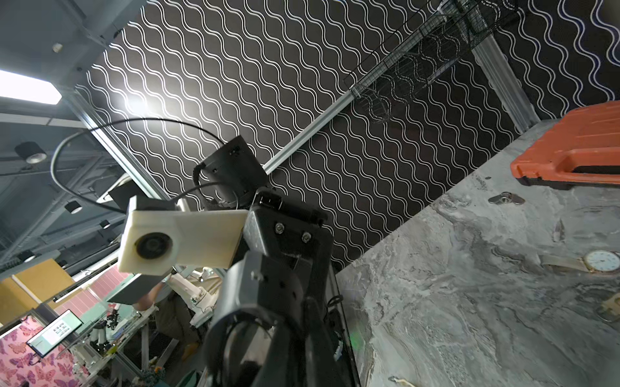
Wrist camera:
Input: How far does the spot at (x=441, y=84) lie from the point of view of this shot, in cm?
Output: Around 66.1 centimetres.
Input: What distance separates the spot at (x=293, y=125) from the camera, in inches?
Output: Estimated at 26.5 inches.
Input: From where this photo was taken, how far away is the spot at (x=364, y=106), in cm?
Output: Its depth is about 67.2 centimetres.
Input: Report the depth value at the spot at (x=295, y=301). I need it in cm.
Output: Looks like 8.1 centimetres.
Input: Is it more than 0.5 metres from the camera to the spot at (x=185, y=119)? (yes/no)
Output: yes
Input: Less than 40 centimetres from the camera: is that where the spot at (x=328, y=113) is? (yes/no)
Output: no
